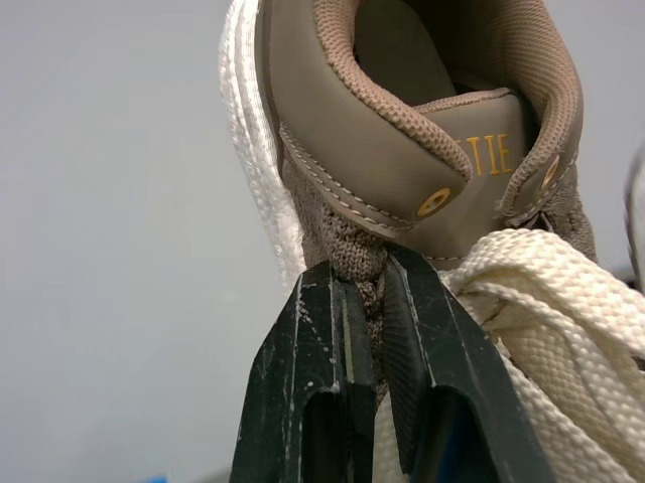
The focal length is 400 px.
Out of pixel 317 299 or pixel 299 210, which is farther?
pixel 299 210

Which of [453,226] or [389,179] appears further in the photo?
[453,226]

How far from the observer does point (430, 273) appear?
78mm

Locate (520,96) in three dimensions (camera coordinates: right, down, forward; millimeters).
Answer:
(52, -38, 105)

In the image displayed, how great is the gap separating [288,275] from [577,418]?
78 mm

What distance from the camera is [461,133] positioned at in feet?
0.312

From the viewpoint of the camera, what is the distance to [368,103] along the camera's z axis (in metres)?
0.069

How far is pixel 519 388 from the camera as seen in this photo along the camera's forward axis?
0.251ft

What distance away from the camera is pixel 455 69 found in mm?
124

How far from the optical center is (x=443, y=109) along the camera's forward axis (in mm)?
94

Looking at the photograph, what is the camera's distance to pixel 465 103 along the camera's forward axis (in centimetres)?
9.7

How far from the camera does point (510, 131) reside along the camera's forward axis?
100mm

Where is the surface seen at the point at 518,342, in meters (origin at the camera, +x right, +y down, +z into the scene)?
(0.041, 0.022, 0.084)

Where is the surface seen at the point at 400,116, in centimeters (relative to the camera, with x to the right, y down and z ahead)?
(1.3, -2.1, 6.8)

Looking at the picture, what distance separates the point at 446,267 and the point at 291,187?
0.148 feet

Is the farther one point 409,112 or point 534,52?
point 534,52

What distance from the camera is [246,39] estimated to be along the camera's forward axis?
11.2 cm

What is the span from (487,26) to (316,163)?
71mm

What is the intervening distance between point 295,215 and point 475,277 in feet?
0.161

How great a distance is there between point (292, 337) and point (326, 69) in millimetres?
49
